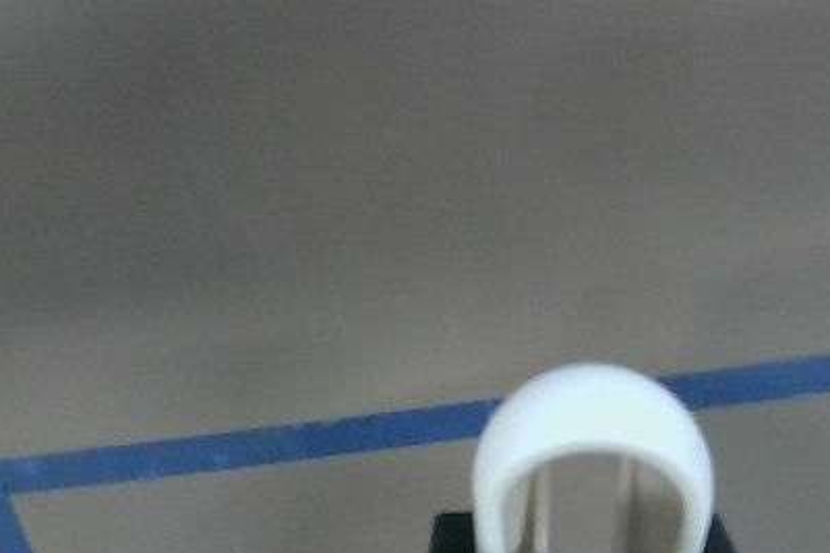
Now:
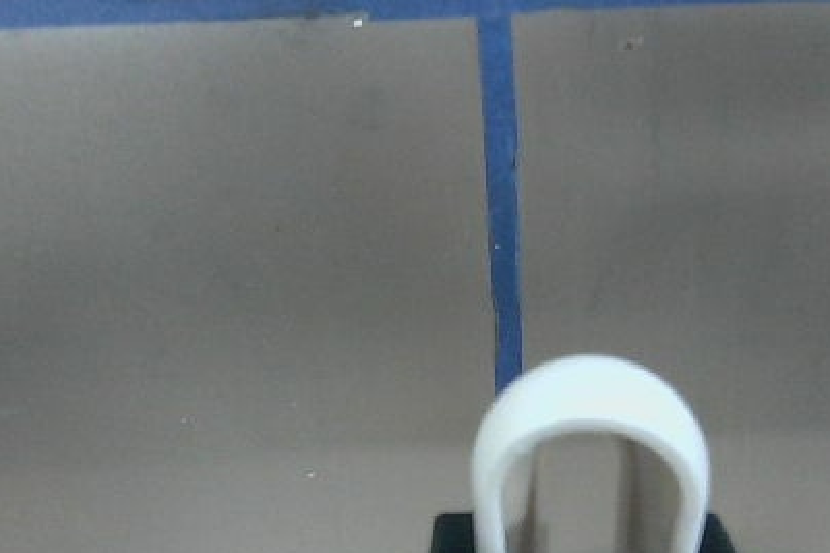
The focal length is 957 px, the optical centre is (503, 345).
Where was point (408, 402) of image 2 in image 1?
out of view
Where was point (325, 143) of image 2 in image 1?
out of view
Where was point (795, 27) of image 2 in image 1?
out of view
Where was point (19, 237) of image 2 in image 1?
out of view
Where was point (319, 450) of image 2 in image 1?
out of view
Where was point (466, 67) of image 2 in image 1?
out of view
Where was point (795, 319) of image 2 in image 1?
out of view
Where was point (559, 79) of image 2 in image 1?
out of view
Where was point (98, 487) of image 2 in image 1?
out of view
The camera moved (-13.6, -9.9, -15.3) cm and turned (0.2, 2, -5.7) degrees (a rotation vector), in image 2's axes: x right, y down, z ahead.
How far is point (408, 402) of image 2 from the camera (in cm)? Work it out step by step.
Same point in image 1: out of view, so can't triangulate
Estimated depth ≈ 33.3 cm
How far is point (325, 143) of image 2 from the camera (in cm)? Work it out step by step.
Same point in image 1: out of view, so can't triangulate
Estimated depth ≈ 29.9 cm
